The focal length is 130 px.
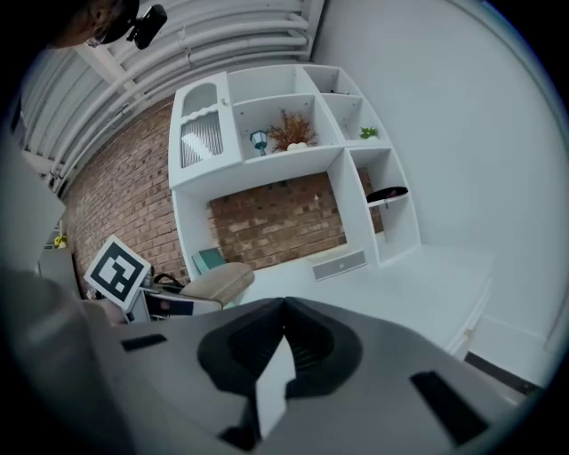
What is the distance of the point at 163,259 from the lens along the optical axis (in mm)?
670

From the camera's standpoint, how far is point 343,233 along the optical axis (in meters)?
0.781

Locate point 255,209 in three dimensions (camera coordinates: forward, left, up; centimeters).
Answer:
(73.8, 17.3, 10.9)

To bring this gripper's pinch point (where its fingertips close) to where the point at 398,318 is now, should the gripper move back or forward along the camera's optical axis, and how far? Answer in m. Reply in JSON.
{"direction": "forward", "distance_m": 0.096}

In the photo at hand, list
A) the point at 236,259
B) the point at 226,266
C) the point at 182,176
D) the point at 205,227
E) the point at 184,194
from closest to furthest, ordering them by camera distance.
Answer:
the point at 226,266 < the point at 182,176 < the point at 184,194 < the point at 205,227 < the point at 236,259

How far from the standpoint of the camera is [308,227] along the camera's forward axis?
0.763 metres

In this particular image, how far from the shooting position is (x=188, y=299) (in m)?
0.144

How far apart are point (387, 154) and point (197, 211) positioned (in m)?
0.952

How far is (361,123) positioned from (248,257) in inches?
39.39

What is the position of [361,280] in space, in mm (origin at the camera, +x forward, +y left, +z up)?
(424, -265, -183)

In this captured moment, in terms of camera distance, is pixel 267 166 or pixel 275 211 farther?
pixel 275 211

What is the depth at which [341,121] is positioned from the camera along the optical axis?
27.21 inches

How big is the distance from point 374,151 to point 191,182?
2.603 feet

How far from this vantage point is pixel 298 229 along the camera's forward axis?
0.757m

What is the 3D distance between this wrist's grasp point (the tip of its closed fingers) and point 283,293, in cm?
44.4

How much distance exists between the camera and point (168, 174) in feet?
2.242

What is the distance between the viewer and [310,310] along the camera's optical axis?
0.077 meters

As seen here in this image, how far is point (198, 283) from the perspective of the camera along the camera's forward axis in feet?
0.629

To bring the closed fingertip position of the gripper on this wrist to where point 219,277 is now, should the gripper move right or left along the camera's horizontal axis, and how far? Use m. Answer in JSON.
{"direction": "left", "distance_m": 0.105}

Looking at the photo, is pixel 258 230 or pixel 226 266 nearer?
pixel 226 266

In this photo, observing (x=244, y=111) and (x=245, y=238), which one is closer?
(x=244, y=111)

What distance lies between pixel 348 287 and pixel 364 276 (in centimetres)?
8.4

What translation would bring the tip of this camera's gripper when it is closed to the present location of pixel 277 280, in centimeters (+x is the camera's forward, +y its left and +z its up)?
(55.3, 3.7, -21.1)

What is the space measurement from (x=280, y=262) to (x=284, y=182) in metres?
0.460

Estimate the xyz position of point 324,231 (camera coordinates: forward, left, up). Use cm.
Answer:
(77.1, -22.6, -1.6)

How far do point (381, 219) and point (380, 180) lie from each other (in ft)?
0.746

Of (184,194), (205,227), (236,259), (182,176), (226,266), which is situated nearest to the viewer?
(226,266)
